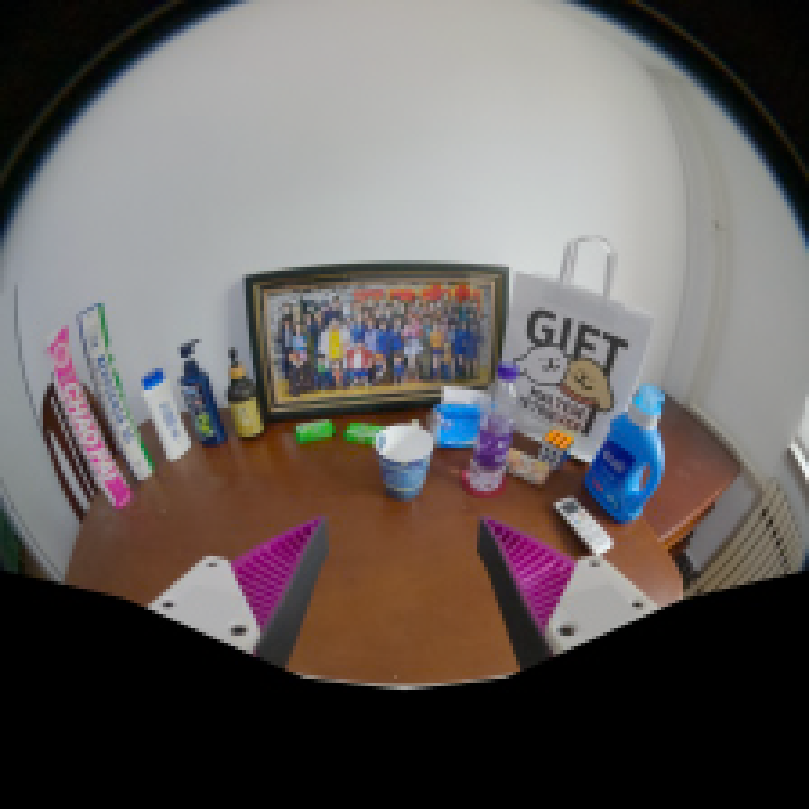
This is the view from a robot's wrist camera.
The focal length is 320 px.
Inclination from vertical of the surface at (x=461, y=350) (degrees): 11°
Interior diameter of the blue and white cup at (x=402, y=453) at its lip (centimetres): 8.9 centimeters
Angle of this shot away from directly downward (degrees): 58°
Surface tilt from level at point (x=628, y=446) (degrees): 86°
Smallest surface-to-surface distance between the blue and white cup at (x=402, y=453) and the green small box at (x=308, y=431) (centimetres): 16.8 centimeters
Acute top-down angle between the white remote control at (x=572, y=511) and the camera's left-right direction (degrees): 68°
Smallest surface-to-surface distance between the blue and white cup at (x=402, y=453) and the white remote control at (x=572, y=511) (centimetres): 22.8 centimeters
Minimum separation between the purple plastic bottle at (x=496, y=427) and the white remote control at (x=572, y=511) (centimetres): 10.1 centimeters
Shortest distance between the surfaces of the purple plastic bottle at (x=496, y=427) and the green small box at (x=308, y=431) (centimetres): 29.1 centimeters
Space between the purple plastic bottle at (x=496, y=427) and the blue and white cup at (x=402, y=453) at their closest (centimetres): 6.5 centimeters
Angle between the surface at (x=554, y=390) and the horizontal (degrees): 88°
